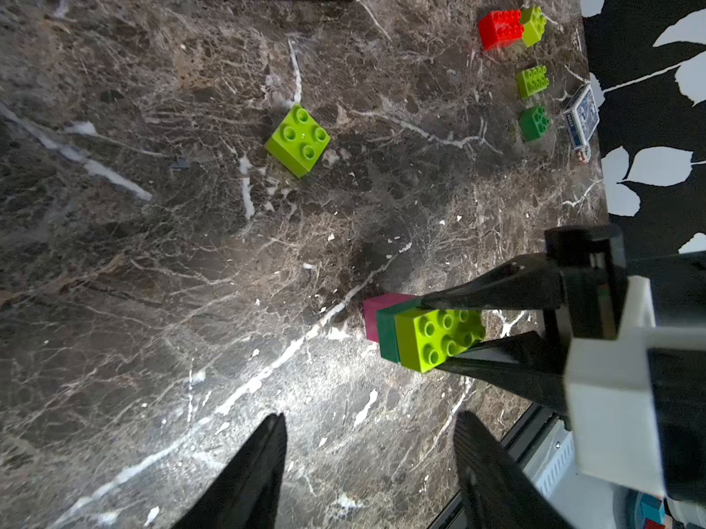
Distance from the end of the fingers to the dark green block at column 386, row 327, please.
10.2 cm
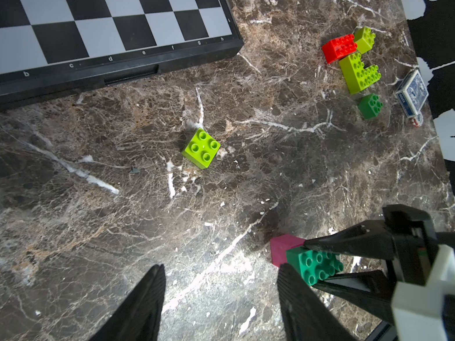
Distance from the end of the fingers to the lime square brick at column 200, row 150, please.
13.8 cm
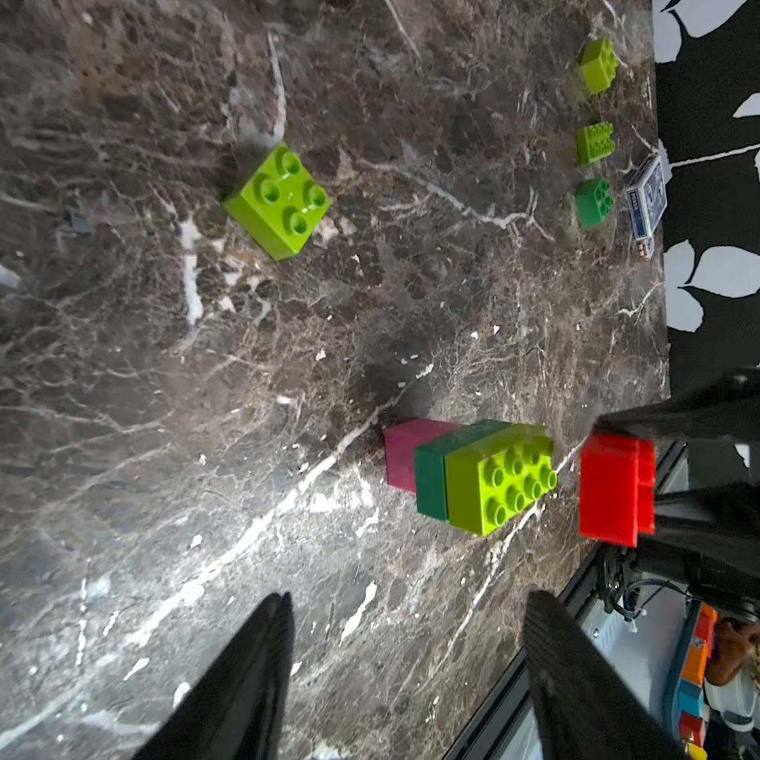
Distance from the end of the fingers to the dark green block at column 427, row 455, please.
10.8 cm
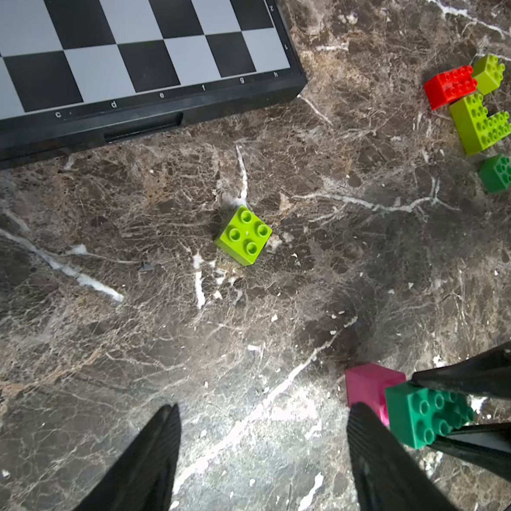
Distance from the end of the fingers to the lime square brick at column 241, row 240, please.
13.7 cm
